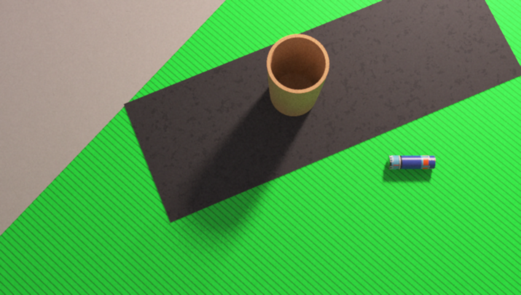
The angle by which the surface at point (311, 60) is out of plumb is 2°.
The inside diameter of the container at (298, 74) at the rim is 8 cm.
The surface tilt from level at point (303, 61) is 87°.
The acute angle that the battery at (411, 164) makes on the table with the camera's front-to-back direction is 89°.
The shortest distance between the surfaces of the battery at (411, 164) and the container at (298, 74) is 14 cm.
